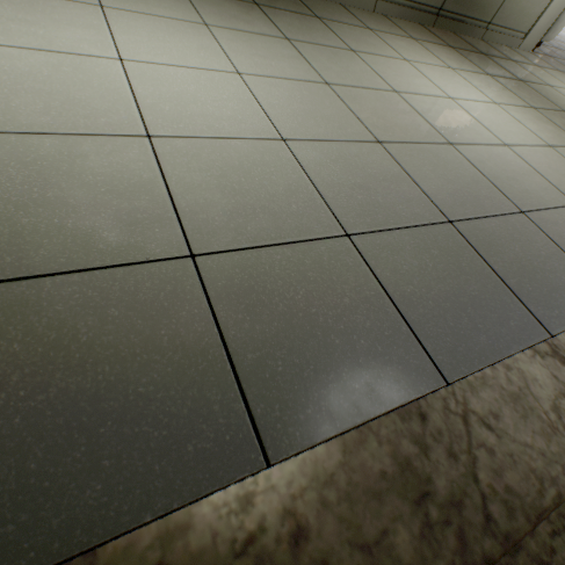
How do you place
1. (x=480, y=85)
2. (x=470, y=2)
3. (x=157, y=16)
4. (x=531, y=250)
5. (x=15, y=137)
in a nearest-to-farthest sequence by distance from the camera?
(x=15, y=137)
(x=531, y=250)
(x=157, y=16)
(x=480, y=85)
(x=470, y=2)

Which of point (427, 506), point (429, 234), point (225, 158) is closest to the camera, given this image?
point (427, 506)

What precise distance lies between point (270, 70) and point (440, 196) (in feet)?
3.32

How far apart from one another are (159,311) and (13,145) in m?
0.63

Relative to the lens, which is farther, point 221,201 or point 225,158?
point 225,158

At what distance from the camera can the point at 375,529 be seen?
27.5 inches

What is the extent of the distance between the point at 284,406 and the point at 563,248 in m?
1.46

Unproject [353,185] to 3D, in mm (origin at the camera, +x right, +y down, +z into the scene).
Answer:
(261, -364, 1348)

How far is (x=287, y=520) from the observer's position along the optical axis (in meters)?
0.66

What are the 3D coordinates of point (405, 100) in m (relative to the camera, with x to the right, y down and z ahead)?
(0.70, -1.05, 2.05)

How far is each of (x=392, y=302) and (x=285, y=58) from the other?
153cm

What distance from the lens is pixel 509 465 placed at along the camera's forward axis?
86cm

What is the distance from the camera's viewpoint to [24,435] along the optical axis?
610 mm

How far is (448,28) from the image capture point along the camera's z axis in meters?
3.66

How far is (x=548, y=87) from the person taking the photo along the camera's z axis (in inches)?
136

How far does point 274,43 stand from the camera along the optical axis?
1964mm

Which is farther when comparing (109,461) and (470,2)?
(470,2)

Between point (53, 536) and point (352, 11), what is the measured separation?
3.70 m

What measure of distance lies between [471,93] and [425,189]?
1.61 m

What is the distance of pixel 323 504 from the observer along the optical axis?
2.28ft

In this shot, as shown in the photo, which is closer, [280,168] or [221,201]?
[221,201]

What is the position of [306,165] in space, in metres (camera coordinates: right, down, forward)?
(0.09, -0.43, 1.33)

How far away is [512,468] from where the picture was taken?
0.86 m
